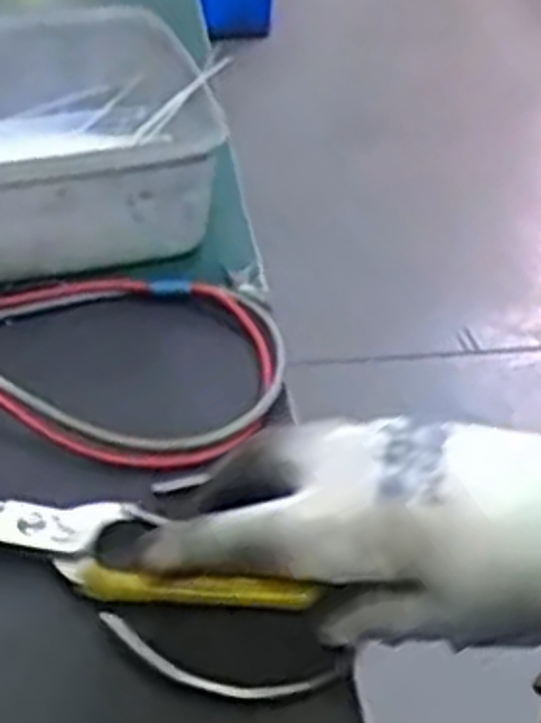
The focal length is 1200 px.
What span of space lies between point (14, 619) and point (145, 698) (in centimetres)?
5.4

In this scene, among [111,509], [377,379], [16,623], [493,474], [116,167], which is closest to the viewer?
[493,474]

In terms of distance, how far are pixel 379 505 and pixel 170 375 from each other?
0.584 ft

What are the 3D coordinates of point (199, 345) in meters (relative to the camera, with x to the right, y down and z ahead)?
(-0.031, -0.007, 0.535)

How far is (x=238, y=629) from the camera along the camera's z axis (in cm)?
41.0

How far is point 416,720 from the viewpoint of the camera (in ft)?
1.82

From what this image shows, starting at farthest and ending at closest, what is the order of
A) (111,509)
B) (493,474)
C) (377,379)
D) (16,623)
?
1. (377,379)
2. (111,509)
3. (16,623)
4. (493,474)

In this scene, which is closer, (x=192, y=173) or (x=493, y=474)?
(x=493, y=474)

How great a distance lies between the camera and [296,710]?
15.38 inches

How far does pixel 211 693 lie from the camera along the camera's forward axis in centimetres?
39.4

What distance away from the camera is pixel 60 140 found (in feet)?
2.14

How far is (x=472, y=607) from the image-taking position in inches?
14.39

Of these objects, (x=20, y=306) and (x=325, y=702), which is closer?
(x=325, y=702)

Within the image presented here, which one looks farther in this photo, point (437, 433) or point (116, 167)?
point (116, 167)

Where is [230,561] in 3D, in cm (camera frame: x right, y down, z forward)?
(-1.3, 6.5, 38.6)

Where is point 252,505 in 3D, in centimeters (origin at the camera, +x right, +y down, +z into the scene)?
(-0.6, 4.7, 38.8)

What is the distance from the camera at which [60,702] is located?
386 mm

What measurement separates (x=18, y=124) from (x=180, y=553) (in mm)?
342

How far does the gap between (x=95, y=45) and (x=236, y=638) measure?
36.2cm

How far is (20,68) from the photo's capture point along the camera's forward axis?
2.087 ft

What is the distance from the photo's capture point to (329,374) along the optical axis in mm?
1606

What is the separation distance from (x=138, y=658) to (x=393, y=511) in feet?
0.35

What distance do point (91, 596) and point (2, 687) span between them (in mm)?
47
